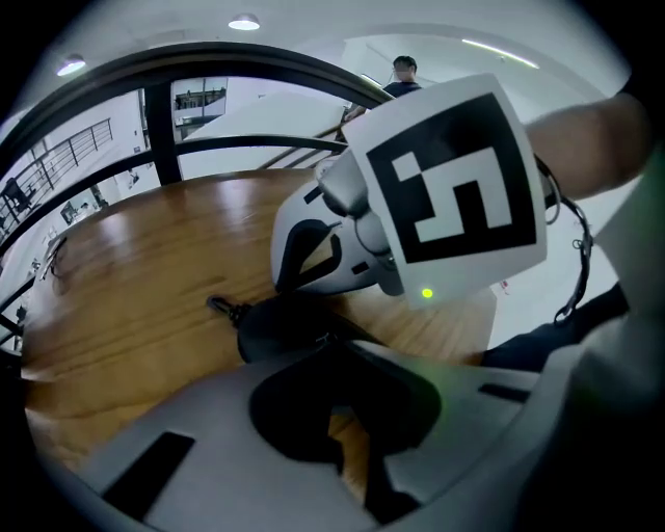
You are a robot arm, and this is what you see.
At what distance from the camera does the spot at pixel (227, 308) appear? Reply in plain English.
I'd estimate 137 millimetres.
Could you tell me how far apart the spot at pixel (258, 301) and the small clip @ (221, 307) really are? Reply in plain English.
Roughly 38 millimetres.
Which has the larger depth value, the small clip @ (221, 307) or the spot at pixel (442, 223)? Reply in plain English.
The farther one is the small clip @ (221, 307).
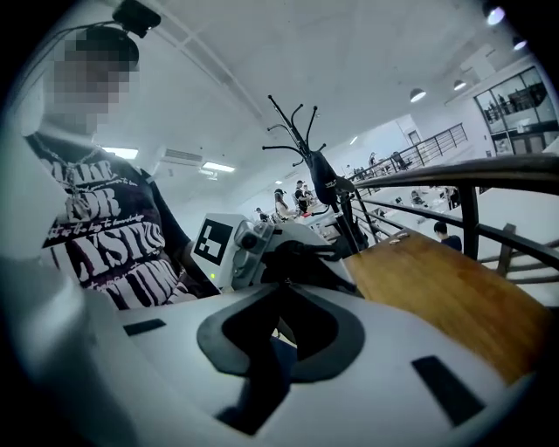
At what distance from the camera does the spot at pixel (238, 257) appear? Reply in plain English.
I'd estimate 153 millimetres.
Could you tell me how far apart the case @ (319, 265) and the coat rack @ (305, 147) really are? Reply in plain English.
Roughly 711 millimetres.
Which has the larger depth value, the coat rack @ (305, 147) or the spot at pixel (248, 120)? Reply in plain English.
The farther one is the spot at pixel (248, 120).
